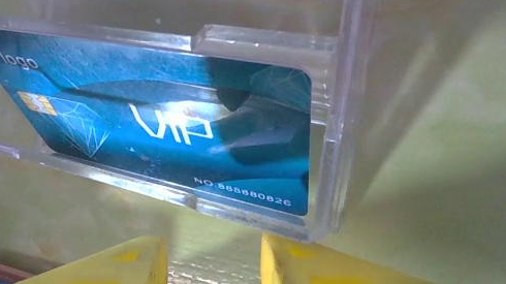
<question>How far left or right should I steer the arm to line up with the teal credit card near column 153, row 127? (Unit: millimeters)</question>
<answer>left by 15</answer>
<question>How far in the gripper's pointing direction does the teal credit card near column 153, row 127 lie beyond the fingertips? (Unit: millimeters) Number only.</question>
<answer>17</answer>
